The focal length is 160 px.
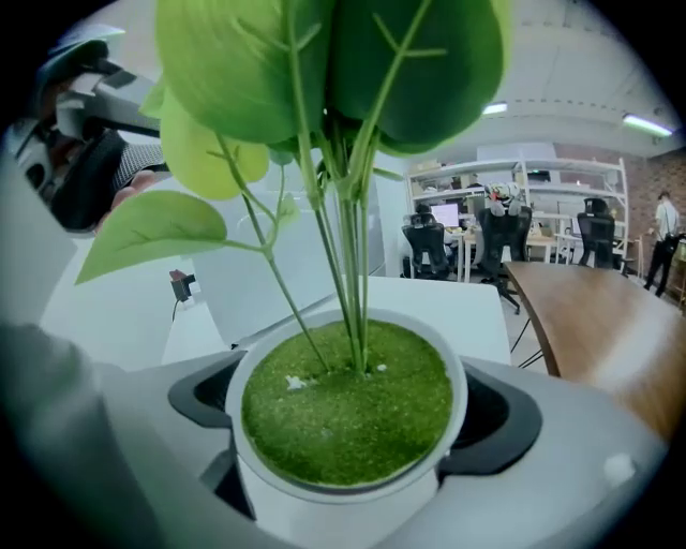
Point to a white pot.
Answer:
[322, 496]

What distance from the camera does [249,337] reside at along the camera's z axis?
0.26m

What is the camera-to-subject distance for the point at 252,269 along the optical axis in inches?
9.72

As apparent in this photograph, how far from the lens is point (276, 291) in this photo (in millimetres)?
280

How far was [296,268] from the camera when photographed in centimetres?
30.5

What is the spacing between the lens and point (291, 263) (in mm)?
296

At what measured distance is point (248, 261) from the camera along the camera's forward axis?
0.789ft

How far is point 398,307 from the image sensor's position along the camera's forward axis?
313mm

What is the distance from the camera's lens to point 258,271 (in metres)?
0.26
